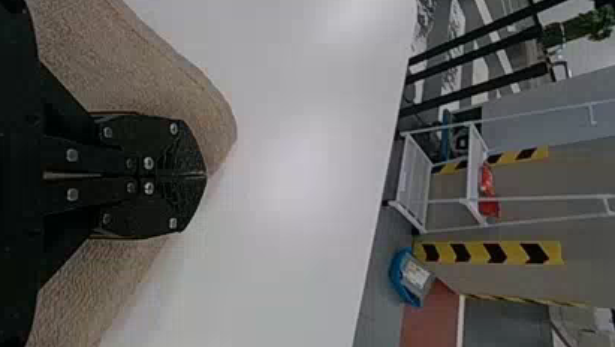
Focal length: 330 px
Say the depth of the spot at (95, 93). approx. 7.6 in
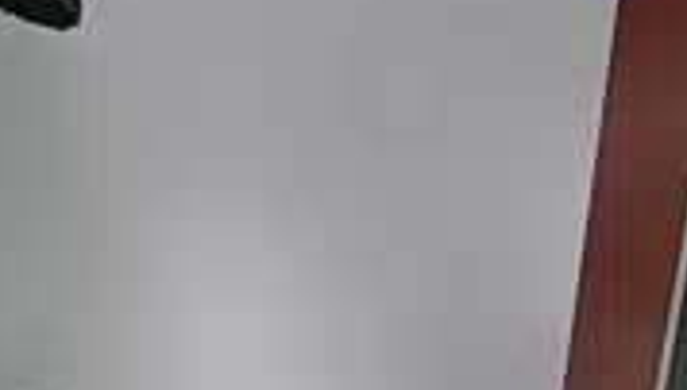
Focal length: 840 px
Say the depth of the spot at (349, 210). approx. 16.4 in
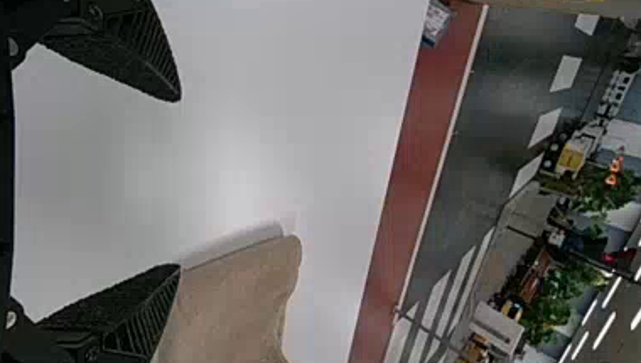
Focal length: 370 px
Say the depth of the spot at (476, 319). approx. 283.3 in
